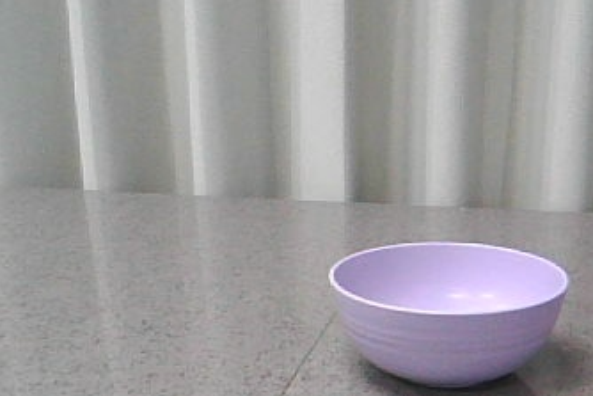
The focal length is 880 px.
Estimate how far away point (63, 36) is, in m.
0.970
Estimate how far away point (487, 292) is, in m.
0.544
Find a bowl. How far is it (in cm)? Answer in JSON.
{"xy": [444, 315], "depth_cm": 42.7}
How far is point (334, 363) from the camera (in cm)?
51.6
